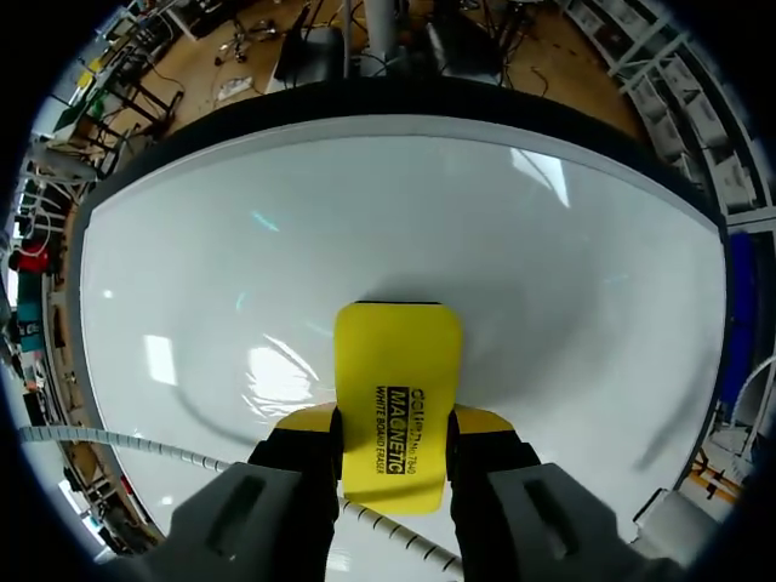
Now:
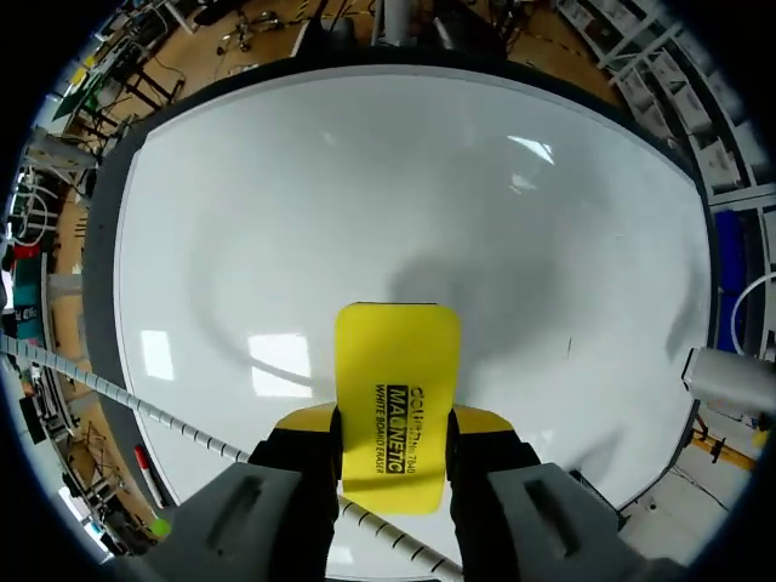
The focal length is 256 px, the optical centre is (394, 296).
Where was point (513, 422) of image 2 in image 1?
[392, 551]
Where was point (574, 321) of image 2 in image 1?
hidden
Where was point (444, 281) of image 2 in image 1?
hidden
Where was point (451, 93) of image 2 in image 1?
[315, 174]
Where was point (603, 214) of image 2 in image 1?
[563, 348]
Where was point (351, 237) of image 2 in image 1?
[208, 390]
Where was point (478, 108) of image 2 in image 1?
[352, 194]
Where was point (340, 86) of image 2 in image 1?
[198, 186]
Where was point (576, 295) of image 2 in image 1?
hidden
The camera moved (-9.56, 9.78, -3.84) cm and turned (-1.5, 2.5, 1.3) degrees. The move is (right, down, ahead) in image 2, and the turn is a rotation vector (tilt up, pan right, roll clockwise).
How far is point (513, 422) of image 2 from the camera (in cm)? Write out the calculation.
Same point in image 1: (392, 551)
Lens distortion: too large to triangulate
Depth ≈ 16.7 cm
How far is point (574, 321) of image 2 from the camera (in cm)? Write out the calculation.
Same point in image 1: hidden, so can't triangulate
Depth ≈ 16.6 cm
